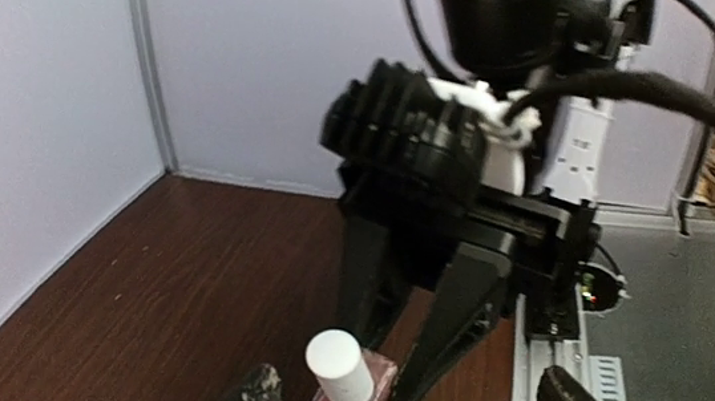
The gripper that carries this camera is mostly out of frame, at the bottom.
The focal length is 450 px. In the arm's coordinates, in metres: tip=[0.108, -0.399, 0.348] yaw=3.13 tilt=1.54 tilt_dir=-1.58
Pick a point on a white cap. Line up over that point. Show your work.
White cap: pixel (335, 361)
Going straight down, the gripper lands: below the image
Error right in the image ≈ -0.021 m
Error up in the image ≈ 0.019 m
Image right, in the arm's axes = (cos(yaw), sin(yaw)) = (cos(3.13), sin(3.13)) = (-1.000, 0.012)
Image up, in the arm's axes = (-sin(yaw), cos(yaw)) = (-0.012, -1.000)
Move = error right × image right + error up × image up = -0.021 × (-1.000, 0.012) + 0.019 × (-0.012, -1.000) = (0.021, -0.019) m
Goal = tip + move = (0.108, -0.399) + (0.021, -0.019) = (0.129, -0.418) m
Length of the move = √(0.021² + (-0.019)²) = 0.028 m
Lined up to begin with (within 0.02 m)? 0.028 ≥ 0.02, so no
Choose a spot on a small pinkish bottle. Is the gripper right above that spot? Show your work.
Small pinkish bottle: pixel (356, 377)
Going straight down, the gripper lands: below the image
Error right in the image ≈ -0.015 m
Error up in the image ≈ 0.019 m
Image right, in the arm's axes = (cos(yaw), sin(yaw)) = (cos(3.13), sin(3.13)) = (-1.000, 0.012)
Image up, in the arm's axes = (-sin(yaw), cos(yaw)) = (-0.012, -1.000)
Move = error right × image right + error up × image up = -0.015 × (-1.000, 0.012) + 0.019 × (-0.012, -1.000) = (0.015, -0.019) m
Goal = tip + move = (0.108, -0.399) + (0.015, -0.019) = (0.123, -0.418) m
Length of the move = √(0.015² + (-0.019)²) = 0.024 m
Lined up (within 0.02 m)? 0.024 ≥ 0.02, so no
